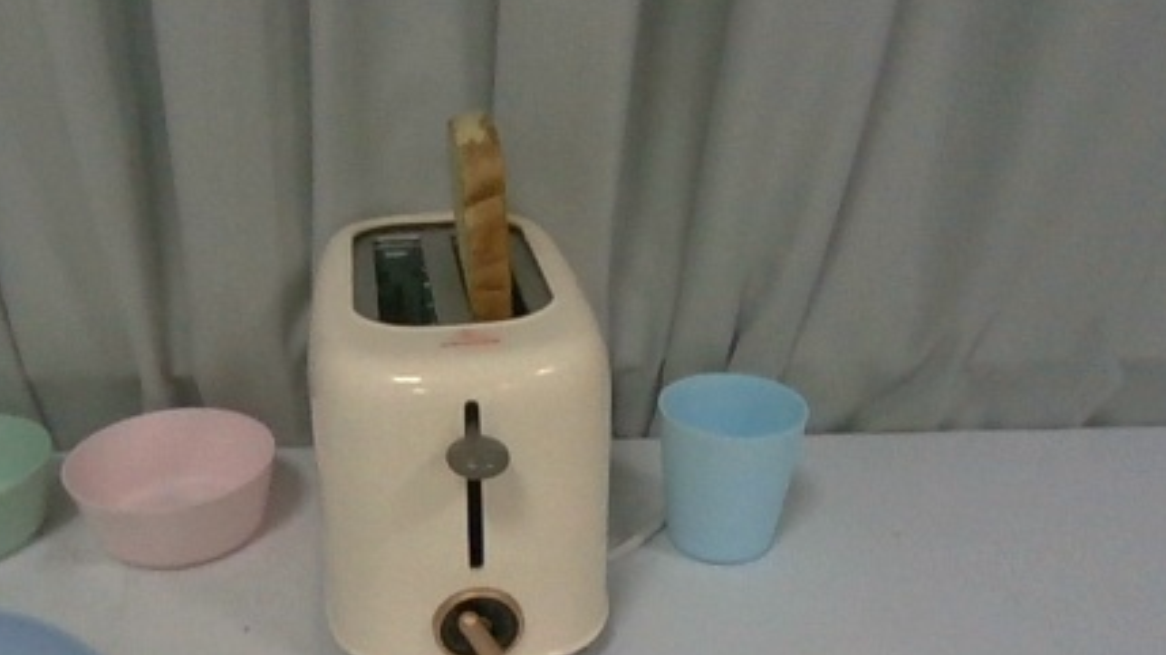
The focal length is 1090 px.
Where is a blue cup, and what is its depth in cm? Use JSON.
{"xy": [735, 523], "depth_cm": 56.9}
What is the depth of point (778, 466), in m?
0.552
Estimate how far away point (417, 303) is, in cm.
49.5
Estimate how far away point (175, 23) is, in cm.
54.5
